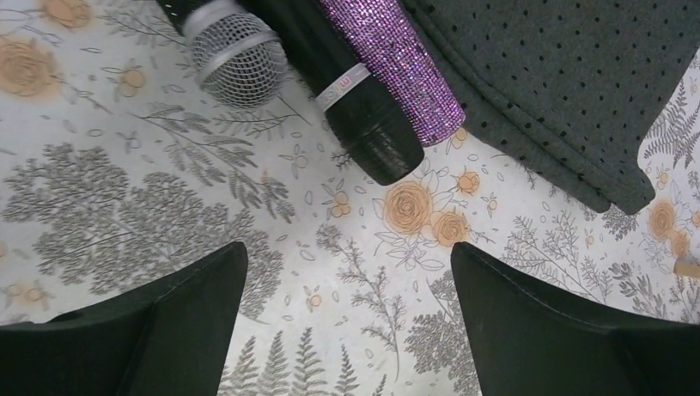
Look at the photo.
[request] Depth estimate for the black microphone near (368, 130), please. No need to be exact. Spell it out.
[reply] Twenty-two centimetres
[request] Depth estimate for the purple glitter microphone near (387, 62), please. No need to be exact. Spell it out.
[reply] Twenty-two centimetres
[request] Depth estimate for the surface at (666, 63), please. No need to be exact. Spell it out.
[reply] Thirty-two centimetres
